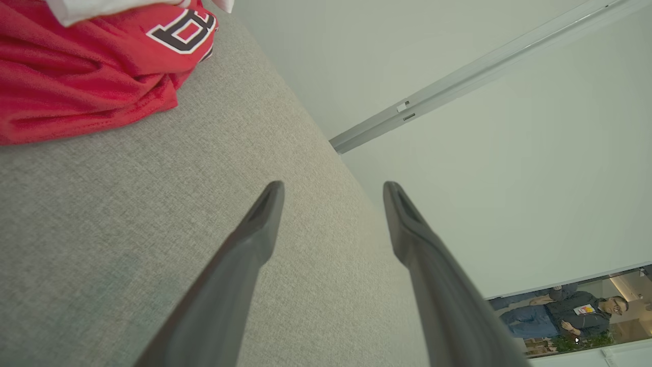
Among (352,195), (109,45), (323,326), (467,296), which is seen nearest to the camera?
(467,296)

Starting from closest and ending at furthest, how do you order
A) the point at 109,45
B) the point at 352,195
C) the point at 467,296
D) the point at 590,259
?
the point at 467,296 < the point at 109,45 < the point at 352,195 < the point at 590,259

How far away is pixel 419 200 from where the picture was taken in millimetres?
869

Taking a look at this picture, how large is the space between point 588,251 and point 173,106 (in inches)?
52.38

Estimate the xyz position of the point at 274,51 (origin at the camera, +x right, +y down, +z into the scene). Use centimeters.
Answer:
(-13.6, -32.7, 65.4)

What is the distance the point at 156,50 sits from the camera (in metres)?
0.155

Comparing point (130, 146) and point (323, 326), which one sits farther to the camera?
point (323, 326)

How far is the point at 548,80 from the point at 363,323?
0.733 metres

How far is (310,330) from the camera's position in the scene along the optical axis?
21.9 centimetres

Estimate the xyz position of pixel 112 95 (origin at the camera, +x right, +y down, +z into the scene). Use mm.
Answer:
(-119, -45, 134)

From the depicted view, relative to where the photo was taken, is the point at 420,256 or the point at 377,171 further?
the point at 377,171

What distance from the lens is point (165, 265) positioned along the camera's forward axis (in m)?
0.147

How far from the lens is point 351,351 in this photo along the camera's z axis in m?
0.250

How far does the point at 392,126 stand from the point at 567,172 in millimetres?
556

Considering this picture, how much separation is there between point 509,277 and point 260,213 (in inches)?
51.38

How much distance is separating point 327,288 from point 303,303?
41 mm

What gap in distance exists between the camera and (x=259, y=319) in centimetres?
18.2

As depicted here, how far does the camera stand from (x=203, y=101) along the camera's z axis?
8.63 inches

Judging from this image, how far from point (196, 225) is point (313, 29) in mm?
595

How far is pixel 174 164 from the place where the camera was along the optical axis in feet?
0.571

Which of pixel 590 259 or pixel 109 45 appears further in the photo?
pixel 590 259

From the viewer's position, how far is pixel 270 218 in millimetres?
85

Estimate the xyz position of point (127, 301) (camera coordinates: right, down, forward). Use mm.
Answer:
(-105, 67, 126)
